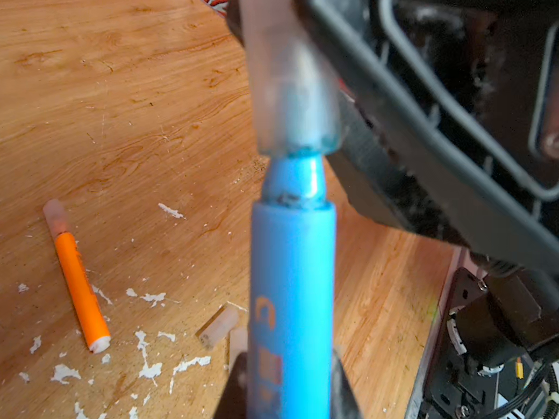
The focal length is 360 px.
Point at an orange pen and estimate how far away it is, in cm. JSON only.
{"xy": [78, 287], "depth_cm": 28.8}
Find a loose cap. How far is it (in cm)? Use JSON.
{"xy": [217, 329], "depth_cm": 31.6}
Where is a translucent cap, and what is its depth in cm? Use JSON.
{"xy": [285, 78], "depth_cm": 5.8}
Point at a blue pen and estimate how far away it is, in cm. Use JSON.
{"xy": [293, 329], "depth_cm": 5.9}
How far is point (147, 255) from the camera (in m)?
0.34
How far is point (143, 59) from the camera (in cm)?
53.1
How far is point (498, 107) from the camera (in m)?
0.08
